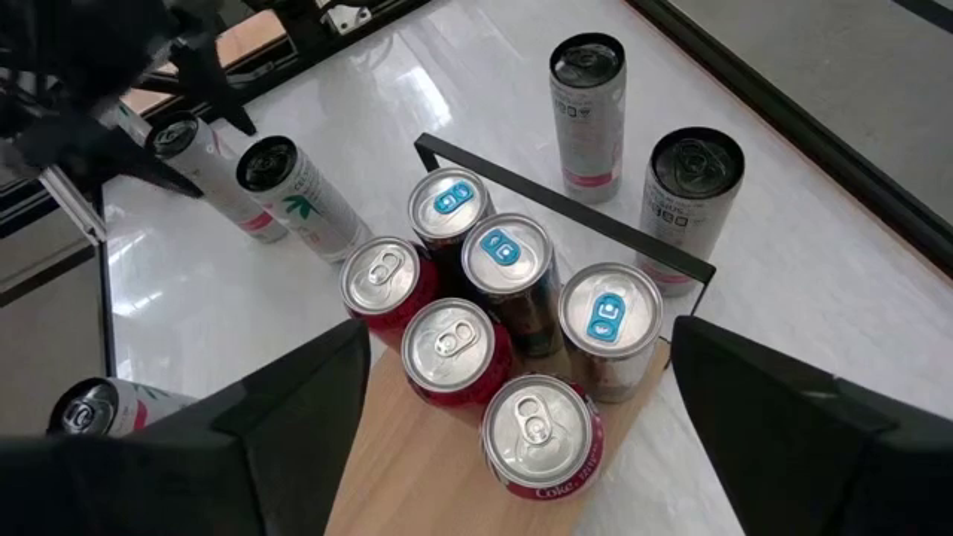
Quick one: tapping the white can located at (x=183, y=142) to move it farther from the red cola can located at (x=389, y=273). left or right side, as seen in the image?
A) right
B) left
A

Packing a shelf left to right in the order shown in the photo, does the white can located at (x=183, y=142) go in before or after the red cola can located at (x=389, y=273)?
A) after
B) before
B

